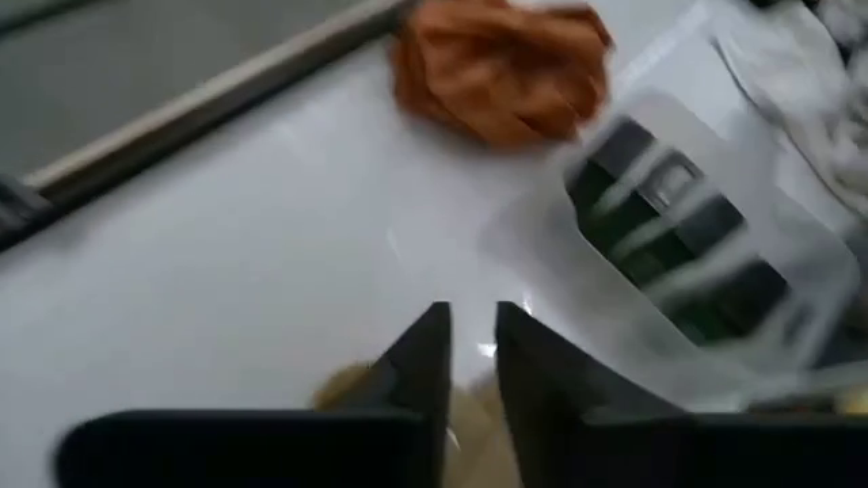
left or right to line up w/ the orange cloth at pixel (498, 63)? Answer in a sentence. Compared with the jaws, the orange cloth at pixel (498, 63) is off to the right.
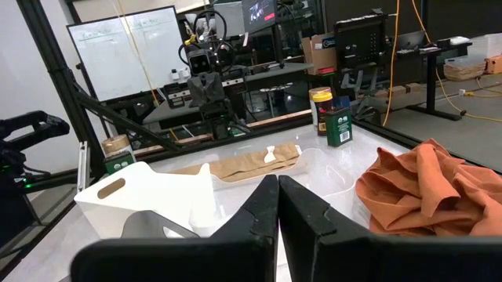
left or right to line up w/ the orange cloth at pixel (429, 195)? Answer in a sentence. Compared with the jaws, the orange cloth at pixel (429, 195) is off to the right.
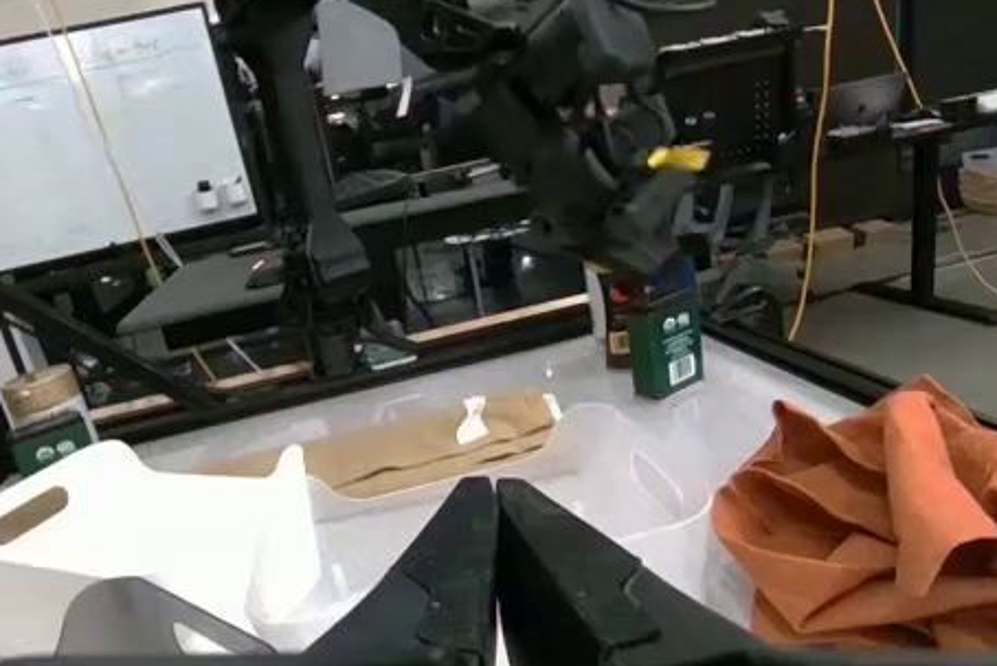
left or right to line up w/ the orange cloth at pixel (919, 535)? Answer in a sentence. Compared with the jaws, the orange cloth at pixel (919, 535) is off to the right.
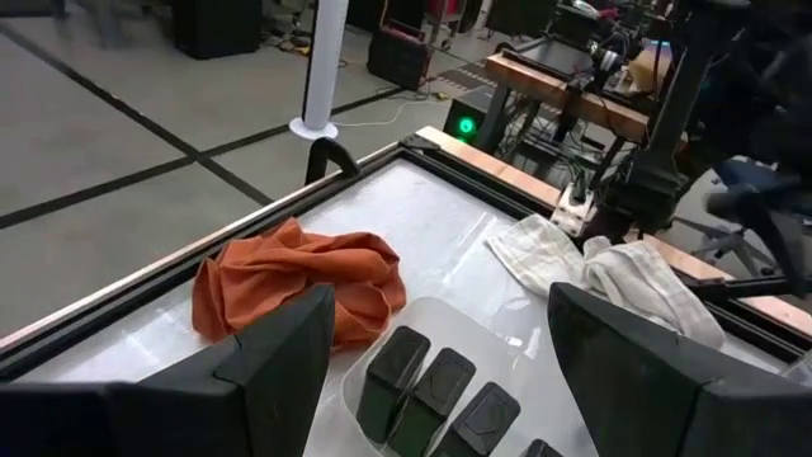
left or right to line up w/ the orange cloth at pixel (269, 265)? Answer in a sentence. Compared with the jaws, the orange cloth at pixel (269, 265) is off to the left.
